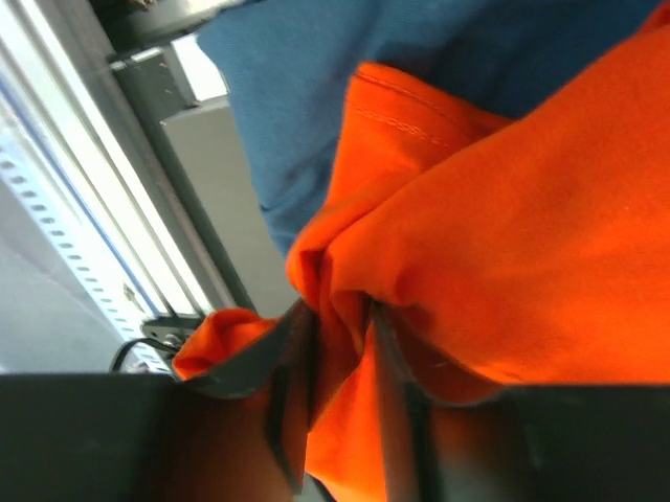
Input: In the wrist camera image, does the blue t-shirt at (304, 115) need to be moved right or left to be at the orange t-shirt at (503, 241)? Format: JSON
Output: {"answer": "right"}
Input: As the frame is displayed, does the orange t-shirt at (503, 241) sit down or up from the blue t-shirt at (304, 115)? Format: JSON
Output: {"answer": "down"}
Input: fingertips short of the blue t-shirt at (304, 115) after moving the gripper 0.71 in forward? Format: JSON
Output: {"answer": true}
